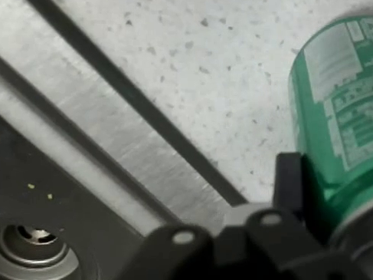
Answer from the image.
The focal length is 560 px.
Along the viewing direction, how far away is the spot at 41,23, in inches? Close to 8.8in.
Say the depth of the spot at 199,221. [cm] Around 27.0cm.
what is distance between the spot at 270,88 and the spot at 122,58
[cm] My estimate is 6.0cm.
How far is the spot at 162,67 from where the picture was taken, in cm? 23.1cm or so.
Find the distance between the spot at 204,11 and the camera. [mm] I'd estimate 217mm.
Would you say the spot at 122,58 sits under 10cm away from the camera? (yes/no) No
